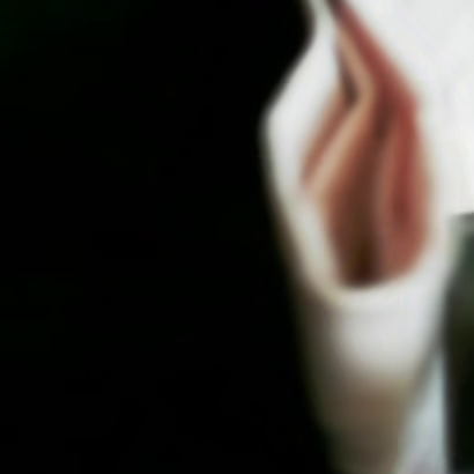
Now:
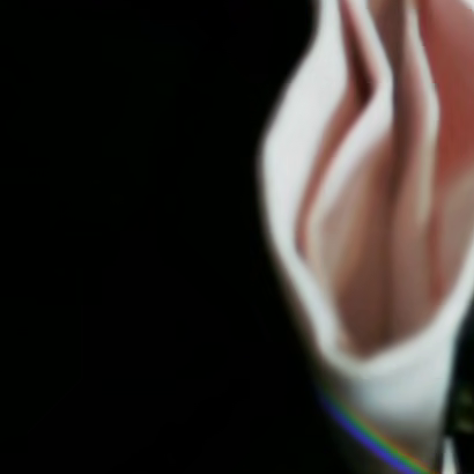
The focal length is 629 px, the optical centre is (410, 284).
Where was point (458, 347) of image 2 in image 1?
moved
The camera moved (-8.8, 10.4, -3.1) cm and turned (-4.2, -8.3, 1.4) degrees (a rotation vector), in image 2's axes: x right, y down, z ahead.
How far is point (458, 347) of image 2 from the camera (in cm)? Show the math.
Match in image 1: it moved, so can't triangulate
Depth by eye: about 9.5 cm
